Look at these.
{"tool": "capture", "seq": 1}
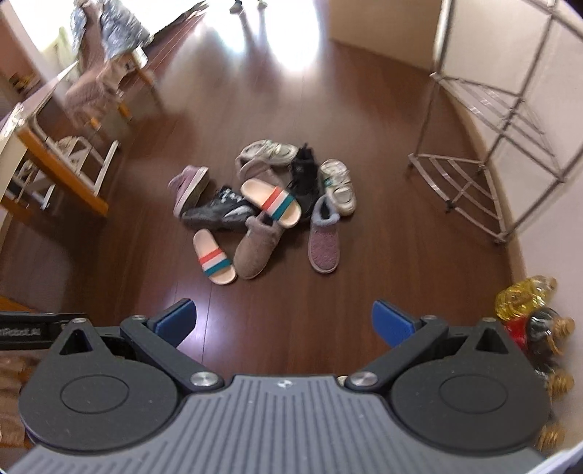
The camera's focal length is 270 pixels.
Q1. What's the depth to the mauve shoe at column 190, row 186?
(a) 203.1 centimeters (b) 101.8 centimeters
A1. (b) 101.8 centimeters

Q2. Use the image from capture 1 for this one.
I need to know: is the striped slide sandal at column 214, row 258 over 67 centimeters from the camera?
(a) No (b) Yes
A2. (b) Yes

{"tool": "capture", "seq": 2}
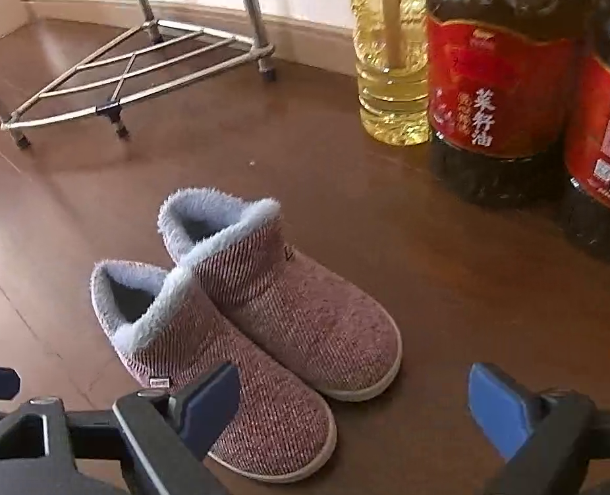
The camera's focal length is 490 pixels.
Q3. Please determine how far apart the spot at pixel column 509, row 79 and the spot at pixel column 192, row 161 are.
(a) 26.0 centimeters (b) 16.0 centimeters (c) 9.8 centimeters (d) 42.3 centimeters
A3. (d) 42.3 centimeters

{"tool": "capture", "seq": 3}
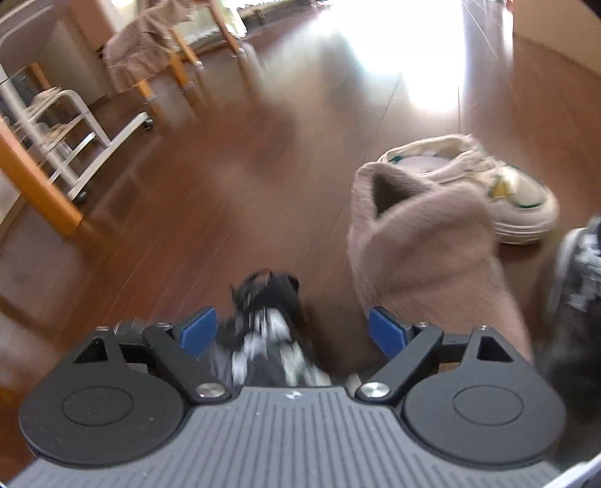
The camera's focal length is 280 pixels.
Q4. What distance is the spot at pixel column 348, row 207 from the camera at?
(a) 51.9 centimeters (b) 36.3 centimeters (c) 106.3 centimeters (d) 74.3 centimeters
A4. (b) 36.3 centimeters

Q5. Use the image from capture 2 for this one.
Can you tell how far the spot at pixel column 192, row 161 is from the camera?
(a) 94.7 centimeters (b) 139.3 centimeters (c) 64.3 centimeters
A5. (c) 64.3 centimeters

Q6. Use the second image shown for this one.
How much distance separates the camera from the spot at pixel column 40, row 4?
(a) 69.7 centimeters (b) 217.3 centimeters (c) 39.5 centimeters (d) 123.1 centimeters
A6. (d) 123.1 centimeters

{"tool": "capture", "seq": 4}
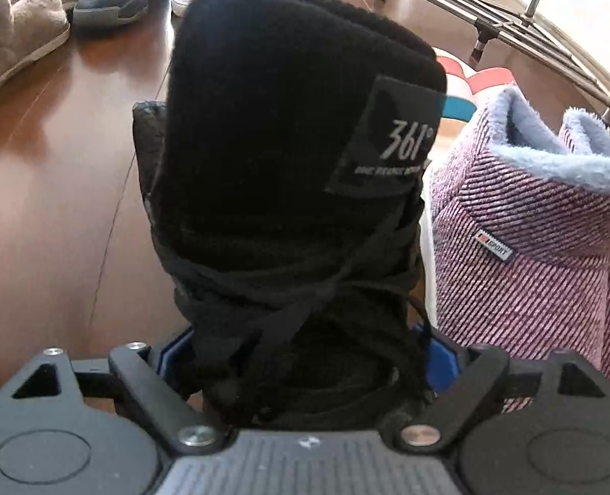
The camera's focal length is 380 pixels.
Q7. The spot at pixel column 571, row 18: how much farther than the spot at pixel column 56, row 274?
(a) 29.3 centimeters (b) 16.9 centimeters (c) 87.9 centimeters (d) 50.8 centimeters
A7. (a) 29.3 centimeters

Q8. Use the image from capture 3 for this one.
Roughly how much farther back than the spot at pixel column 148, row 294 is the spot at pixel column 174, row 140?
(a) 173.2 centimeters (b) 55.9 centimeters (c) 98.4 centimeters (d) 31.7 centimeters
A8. (d) 31.7 centimeters

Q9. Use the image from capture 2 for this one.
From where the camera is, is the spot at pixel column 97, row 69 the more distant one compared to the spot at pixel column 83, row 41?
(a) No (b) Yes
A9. (a) No

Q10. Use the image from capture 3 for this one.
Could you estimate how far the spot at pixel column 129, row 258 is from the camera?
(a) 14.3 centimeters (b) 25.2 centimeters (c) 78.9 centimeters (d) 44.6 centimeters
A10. (d) 44.6 centimeters

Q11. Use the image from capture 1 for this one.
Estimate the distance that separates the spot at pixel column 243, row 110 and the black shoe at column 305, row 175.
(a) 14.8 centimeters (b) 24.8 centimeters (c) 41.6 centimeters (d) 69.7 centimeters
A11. (d) 69.7 centimeters

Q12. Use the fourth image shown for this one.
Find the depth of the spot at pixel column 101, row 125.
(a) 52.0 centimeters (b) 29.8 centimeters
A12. (b) 29.8 centimeters

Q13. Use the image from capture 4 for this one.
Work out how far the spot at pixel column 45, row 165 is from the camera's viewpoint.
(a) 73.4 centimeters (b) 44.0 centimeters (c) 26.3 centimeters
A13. (c) 26.3 centimeters

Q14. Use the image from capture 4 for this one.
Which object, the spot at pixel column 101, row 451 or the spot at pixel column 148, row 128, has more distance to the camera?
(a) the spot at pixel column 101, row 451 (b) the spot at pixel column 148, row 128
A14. (b) the spot at pixel column 148, row 128

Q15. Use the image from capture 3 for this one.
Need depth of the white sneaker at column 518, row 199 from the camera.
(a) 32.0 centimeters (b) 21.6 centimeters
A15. (b) 21.6 centimeters

